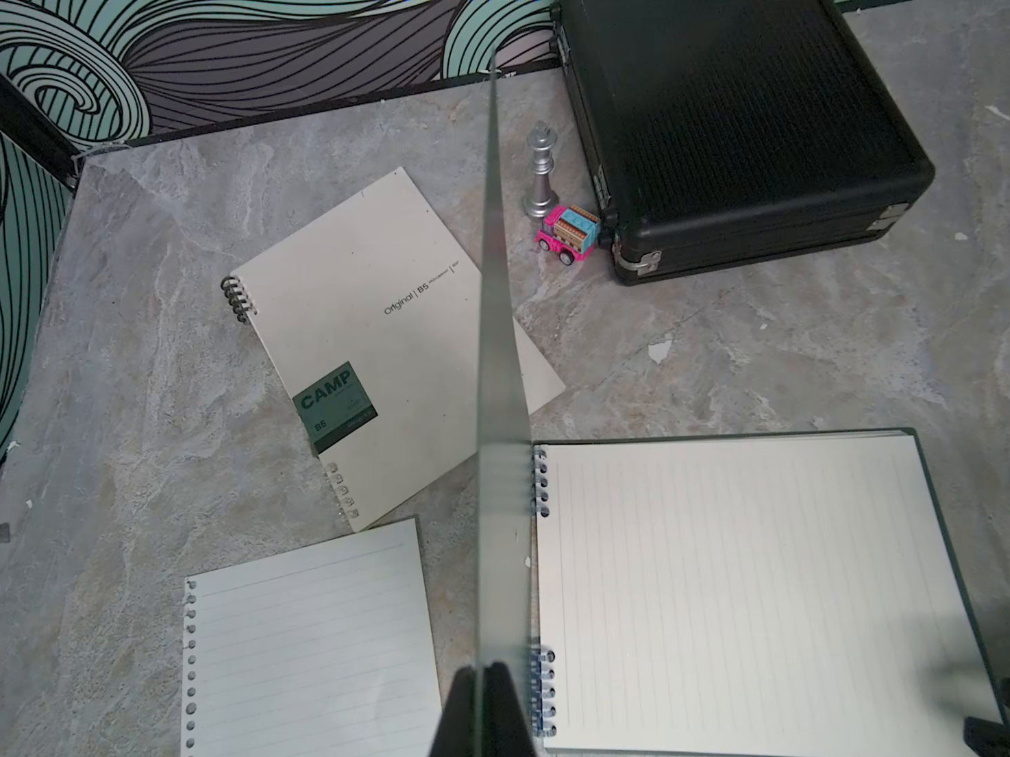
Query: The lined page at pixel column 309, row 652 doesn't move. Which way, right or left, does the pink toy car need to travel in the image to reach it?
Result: left
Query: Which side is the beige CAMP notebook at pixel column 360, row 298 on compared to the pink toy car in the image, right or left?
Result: left
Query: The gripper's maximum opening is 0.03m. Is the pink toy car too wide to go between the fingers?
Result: yes
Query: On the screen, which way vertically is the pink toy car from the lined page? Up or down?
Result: up
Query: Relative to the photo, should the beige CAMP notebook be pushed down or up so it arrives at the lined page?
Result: down
